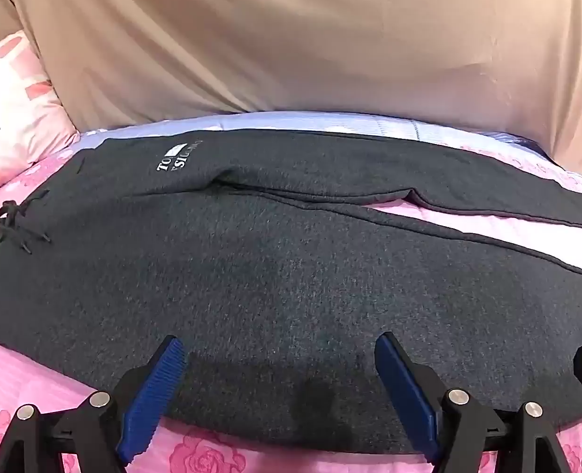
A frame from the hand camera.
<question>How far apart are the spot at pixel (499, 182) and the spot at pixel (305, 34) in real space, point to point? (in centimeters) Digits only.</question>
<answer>32.1</answer>
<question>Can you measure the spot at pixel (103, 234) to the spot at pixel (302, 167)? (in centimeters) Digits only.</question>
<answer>20.0</answer>
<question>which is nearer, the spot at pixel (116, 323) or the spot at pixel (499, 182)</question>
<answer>spot at pixel (116, 323)</answer>
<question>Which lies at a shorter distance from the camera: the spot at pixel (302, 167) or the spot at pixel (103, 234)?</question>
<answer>spot at pixel (103, 234)</answer>
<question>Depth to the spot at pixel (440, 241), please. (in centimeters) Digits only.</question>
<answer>20.8</answer>
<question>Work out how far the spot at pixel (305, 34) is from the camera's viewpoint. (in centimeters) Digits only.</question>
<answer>32.8</answer>
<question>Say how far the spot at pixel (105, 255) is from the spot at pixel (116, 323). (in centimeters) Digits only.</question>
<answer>6.4</answer>
